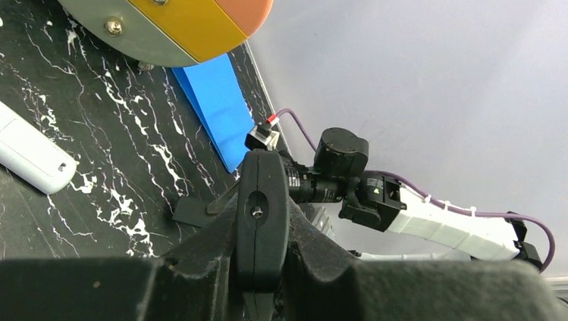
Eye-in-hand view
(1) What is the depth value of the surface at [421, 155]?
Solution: 79.9 centimetres
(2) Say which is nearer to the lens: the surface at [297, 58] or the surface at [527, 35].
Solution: The surface at [527, 35]
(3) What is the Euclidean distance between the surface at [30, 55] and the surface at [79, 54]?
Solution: 5.9 centimetres
